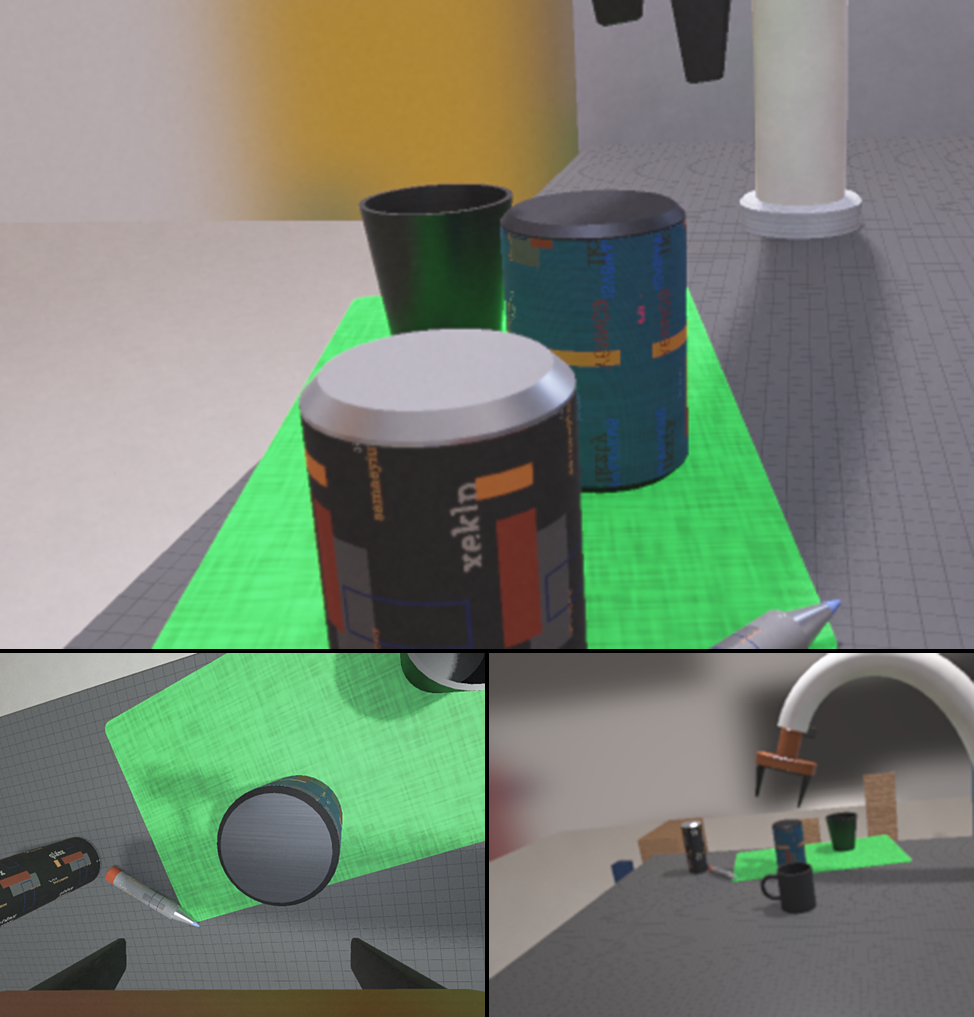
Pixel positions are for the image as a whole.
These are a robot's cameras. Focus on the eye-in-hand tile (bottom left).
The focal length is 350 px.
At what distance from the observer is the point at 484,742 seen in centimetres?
25.5

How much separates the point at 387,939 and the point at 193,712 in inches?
10.48

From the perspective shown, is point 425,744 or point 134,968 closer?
point 425,744

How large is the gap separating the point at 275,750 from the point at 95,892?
0.255m

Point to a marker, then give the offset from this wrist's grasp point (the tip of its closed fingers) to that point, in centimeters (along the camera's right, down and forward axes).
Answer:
(149, 896), offset (-9.2, 0.8, 19.3)

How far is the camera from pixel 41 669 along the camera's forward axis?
139.9 cm

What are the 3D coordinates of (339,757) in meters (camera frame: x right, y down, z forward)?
(0.079, -0.064, 0.286)

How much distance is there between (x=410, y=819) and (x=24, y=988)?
1.663ft

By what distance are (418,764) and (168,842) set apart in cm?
23.4

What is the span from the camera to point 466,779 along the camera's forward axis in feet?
0.866

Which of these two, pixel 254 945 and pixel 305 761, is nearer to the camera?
pixel 305 761

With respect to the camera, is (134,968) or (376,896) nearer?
(376,896)

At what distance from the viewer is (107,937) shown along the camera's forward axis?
0.401 metres

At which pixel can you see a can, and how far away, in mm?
[282,841], 201 mm

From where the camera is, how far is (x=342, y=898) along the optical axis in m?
0.313

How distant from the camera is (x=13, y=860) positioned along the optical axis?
0.298 metres

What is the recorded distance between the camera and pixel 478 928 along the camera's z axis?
0.286 metres

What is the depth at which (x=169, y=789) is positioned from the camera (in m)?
0.336

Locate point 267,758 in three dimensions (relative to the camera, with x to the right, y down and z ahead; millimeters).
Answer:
(22, -67, 303)
